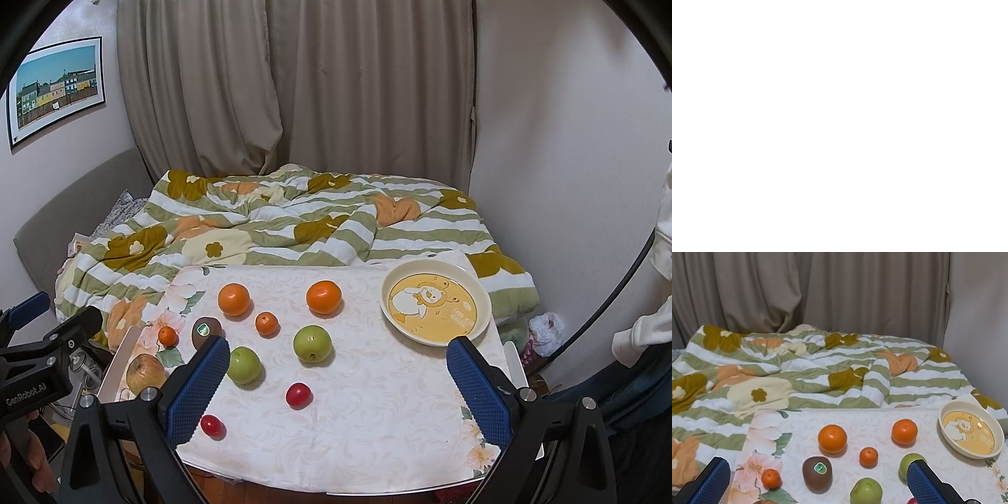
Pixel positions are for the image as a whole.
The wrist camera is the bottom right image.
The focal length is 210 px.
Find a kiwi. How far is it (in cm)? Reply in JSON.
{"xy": [817, 474], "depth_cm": 33.6}
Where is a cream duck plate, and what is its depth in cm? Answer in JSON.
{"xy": [970, 433], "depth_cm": 42.5}
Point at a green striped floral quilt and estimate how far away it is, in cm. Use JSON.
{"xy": [770, 382], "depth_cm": 88.2}
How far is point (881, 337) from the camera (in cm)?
138.5
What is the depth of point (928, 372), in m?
1.00
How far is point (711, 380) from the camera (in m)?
0.92
